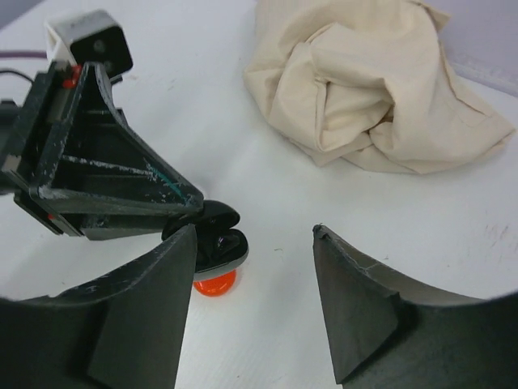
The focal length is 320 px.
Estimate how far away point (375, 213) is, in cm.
38.8
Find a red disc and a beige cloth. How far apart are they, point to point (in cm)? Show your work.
Red disc: pixel (216, 287), depth ~ 32.9 cm
Beige cloth: pixel (351, 77), depth ~ 35.0 cm
Difference across the image ~ 27.1 cm
Depth difference = 35.0 - 32.9 = 2.1 cm
Total distance = sqrt(difference across the image**2 + depth difference**2) = sqrt(27.1**2 + 2.1**2) = 27.2 cm
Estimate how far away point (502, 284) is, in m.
0.350
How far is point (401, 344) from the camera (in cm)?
6.2
